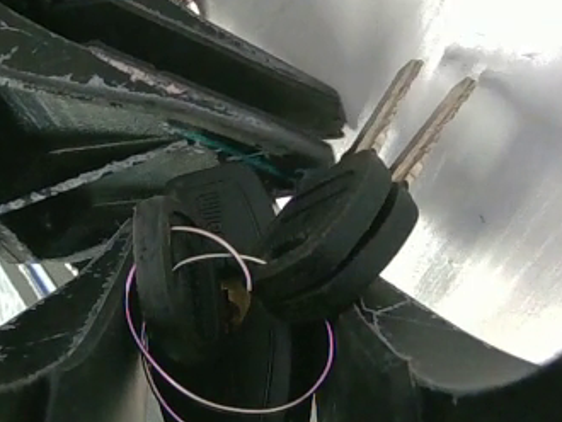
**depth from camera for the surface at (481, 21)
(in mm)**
Around 130 mm.

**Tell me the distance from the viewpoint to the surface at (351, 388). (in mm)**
Maybe 92 mm.

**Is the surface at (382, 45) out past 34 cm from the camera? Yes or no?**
No

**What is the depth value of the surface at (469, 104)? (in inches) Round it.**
It's roughly 6 in from the lens.

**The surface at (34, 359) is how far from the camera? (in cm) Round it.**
It's roughly 7 cm from the lens.

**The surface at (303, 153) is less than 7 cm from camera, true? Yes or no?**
No

